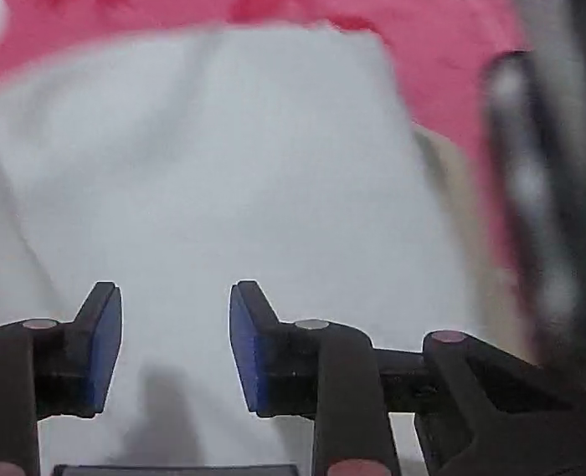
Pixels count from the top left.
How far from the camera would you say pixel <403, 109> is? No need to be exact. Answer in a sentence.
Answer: Looking through the camera, pixel <403, 109> is about 26 centimeters away.
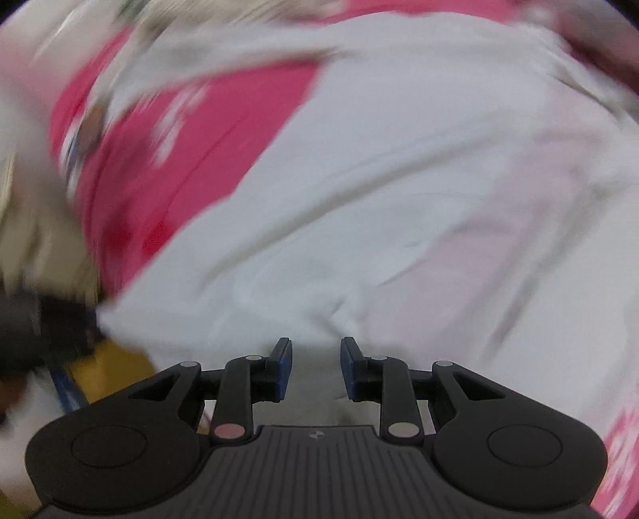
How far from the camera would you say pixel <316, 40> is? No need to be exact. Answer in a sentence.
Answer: Looking through the camera, pixel <316, 40> is about 26 centimeters away.
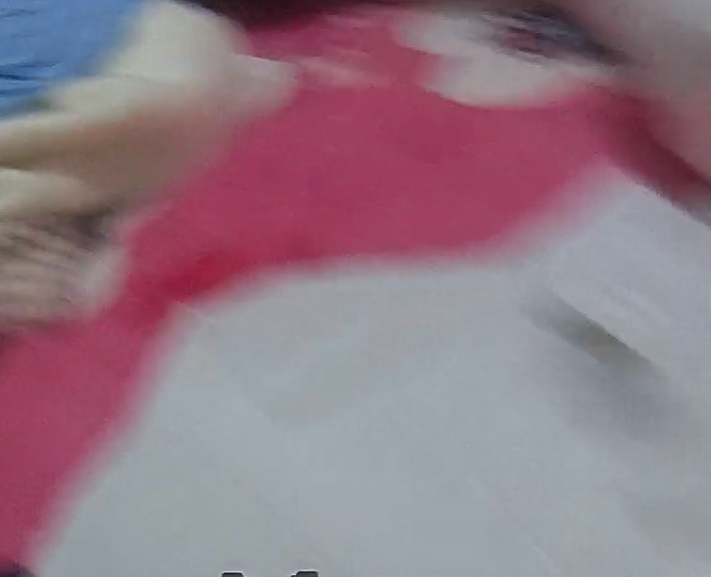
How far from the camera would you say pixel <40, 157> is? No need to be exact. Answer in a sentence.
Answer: Looking through the camera, pixel <40, 157> is about 39 centimeters away.
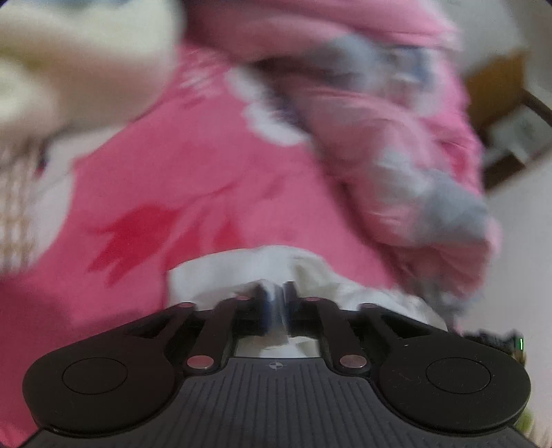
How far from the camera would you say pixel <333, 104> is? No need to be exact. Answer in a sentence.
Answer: Looking through the camera, pixel <333, 104> is about 34 centimeters away.
